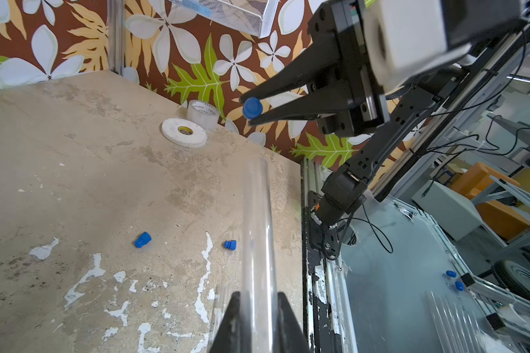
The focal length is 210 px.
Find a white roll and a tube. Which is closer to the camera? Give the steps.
White roll: at (184, 132), depth ≈ 59.5 cm
Tube: at (260, 349), depth ≈ 6.5 cm
Depths: 6.5 < 59.5
Closer to the camera: tube
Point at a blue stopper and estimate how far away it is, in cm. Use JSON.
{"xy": [144, 239], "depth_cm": 32.3}
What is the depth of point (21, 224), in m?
0.284
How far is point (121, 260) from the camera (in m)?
0.302
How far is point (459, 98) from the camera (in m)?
0.607
